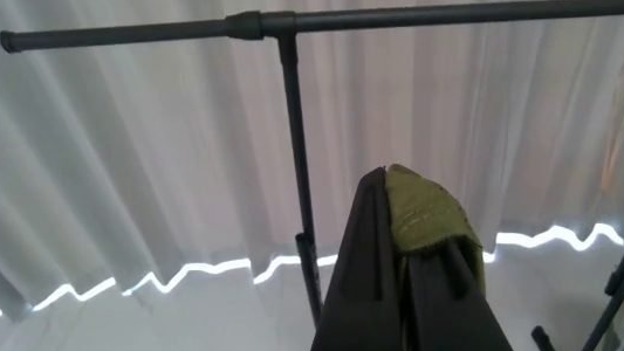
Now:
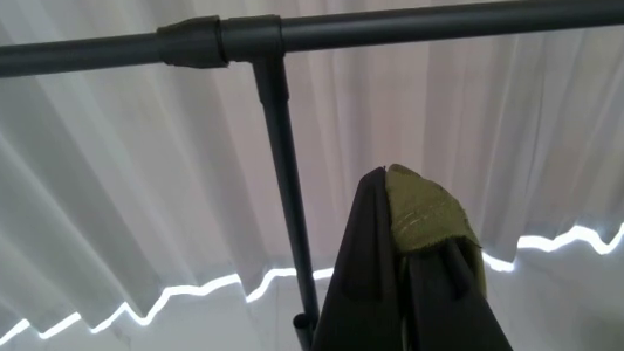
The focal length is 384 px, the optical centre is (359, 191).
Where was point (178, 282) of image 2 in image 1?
[196, 260]
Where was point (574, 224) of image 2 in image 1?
[552, 224]
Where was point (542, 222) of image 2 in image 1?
[516, 220]
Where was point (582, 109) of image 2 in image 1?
[548, 115]
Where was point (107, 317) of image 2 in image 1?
[135, 283]
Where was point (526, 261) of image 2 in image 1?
[506, 254]
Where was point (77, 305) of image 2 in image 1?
[113, 271]
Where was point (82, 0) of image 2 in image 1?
[144, 15]
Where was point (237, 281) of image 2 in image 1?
[246, 265]
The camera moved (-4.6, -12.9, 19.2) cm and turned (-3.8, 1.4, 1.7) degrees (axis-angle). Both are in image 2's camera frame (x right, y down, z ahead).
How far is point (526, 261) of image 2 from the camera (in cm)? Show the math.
Match in image 1: (506, 254)
Lens distortion: small
With the camera's turn undone = (506, 254) rotated by (3.8, -1.4, -1.7) degrees = (496, 223)
Disparity in y = 223 - 261 = -38 px
Pixels from centre = 223 - 191 = 32 px
Depth = (focal length × move down - pixels from centre × move ahead) / disparity = (384 × (-12.9) - 32 × 19.2) / (-38) = (-4953.6 - 614.4) / (-38) = -5568 / (-38) = 146.5 cm
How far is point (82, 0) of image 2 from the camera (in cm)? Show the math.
Match in image 1: (144, 15)
Lens distortion: too large to triangulate
Depth ≈ 76.4 cm
